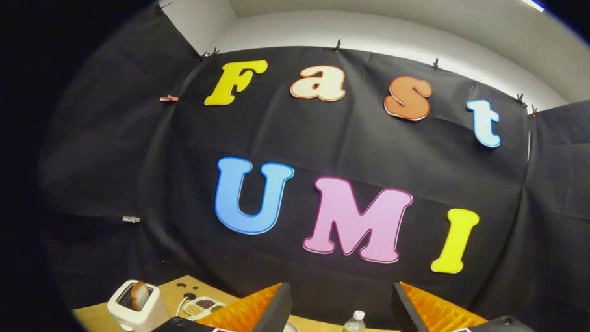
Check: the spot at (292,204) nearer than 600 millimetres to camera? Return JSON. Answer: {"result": false}
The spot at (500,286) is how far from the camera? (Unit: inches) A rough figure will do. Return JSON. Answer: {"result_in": 16}
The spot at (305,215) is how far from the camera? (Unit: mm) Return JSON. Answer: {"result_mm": 733}
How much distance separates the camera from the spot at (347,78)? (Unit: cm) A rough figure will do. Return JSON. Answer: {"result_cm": 88}
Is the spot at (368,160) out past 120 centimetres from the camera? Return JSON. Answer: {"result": false}
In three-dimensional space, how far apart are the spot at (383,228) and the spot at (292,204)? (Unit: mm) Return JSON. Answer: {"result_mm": 335}
